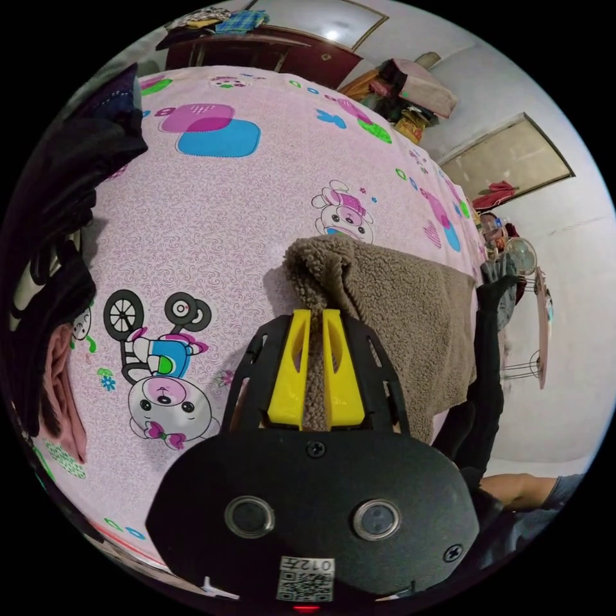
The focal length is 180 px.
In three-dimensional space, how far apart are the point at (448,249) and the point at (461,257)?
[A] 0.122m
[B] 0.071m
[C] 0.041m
A
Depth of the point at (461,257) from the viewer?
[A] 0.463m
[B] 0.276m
A
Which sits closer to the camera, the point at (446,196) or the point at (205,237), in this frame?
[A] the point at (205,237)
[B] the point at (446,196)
A
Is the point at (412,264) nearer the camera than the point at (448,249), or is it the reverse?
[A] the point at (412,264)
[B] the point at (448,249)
A
